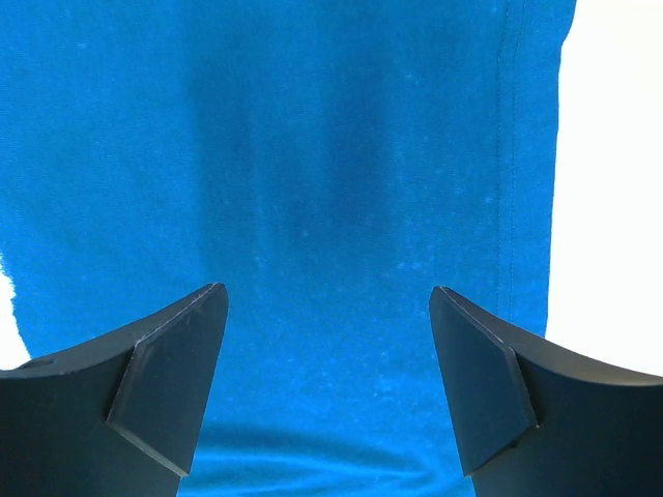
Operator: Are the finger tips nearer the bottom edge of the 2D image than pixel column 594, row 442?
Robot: no
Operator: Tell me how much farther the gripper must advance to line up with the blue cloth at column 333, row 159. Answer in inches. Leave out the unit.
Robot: 3
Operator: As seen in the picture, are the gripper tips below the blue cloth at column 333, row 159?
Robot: yes
